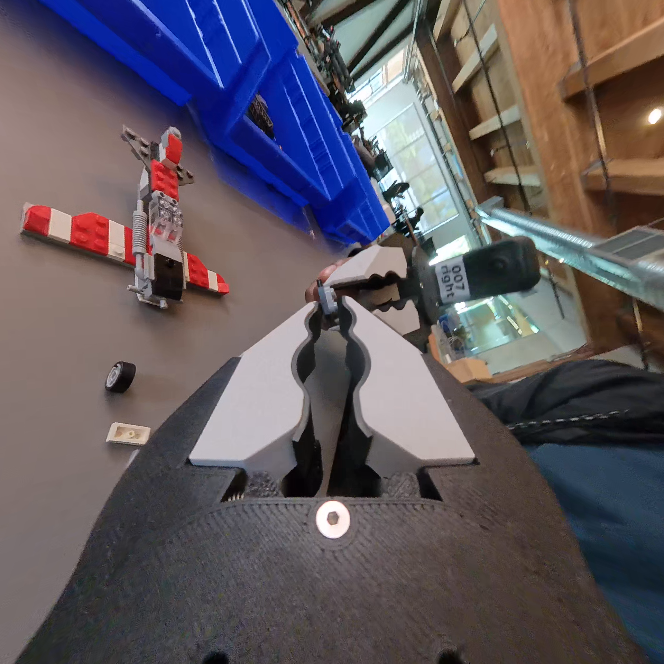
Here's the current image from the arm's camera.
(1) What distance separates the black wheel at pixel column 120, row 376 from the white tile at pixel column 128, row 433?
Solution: 1.1 in.
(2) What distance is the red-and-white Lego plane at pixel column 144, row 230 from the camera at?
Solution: 6.5 in.
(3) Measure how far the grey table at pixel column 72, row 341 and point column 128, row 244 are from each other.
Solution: 2.7 in.
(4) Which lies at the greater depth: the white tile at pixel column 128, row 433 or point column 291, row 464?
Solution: The white tile at pixel column 128, row 433.
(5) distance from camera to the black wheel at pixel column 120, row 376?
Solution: 5.0 in.
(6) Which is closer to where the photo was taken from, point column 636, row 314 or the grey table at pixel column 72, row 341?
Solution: The grey table at pixel column 72, row 341.
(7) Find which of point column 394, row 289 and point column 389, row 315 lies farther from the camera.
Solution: Point column 394, row 289.
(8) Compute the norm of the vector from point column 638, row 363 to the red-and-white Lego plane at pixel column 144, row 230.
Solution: 237.3 in.
